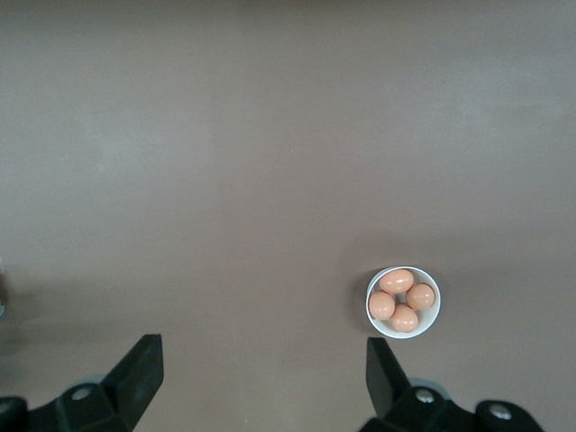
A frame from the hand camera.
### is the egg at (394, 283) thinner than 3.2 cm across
No

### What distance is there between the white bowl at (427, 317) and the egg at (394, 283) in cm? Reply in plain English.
I'd say 8.5 cm.

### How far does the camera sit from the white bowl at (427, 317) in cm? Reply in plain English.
Around 55.6 cm.

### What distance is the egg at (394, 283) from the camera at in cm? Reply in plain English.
Estimated at 53.7 cm.

